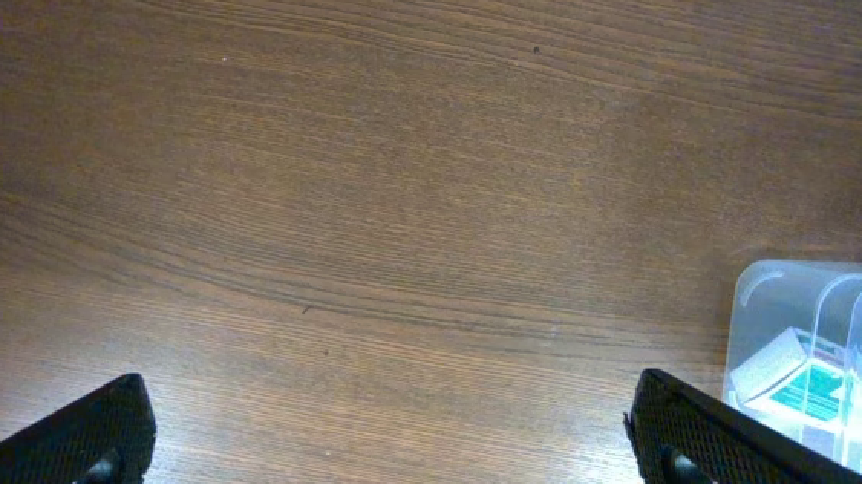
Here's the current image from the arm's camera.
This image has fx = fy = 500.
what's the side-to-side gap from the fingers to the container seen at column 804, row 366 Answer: Best guess: 22.5 cm to the right.
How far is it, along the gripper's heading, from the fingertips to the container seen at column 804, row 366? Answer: 13.9 cm.
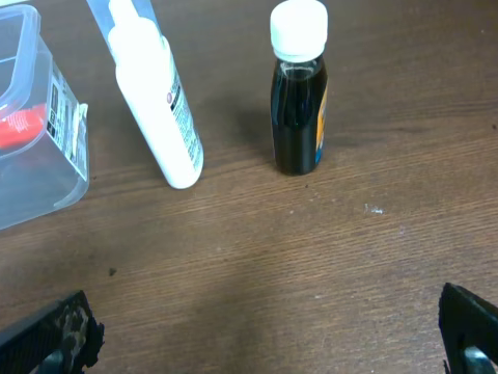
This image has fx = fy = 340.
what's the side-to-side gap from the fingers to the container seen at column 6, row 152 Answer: Best guess: 14.8 cm to the left.
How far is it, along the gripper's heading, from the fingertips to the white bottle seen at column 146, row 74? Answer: 11.9 cm.
